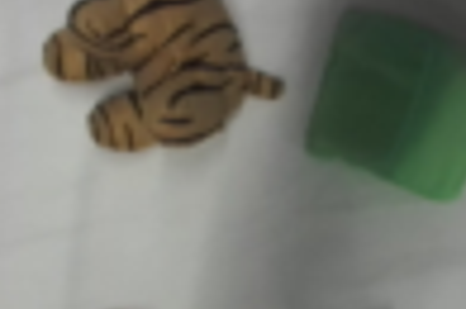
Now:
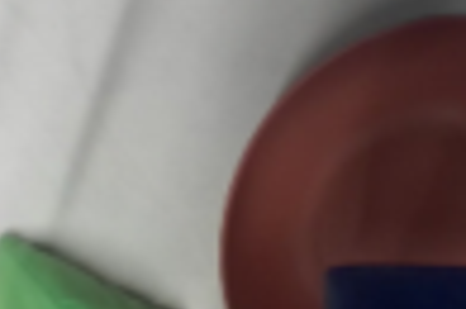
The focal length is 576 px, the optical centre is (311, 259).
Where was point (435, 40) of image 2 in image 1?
out of view
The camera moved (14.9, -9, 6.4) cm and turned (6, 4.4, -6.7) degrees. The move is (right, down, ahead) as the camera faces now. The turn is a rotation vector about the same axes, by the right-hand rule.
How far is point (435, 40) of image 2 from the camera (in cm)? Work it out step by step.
Match in image 1: out of view, so can't triangulate
Estimated depth ≈ 21.7 cm
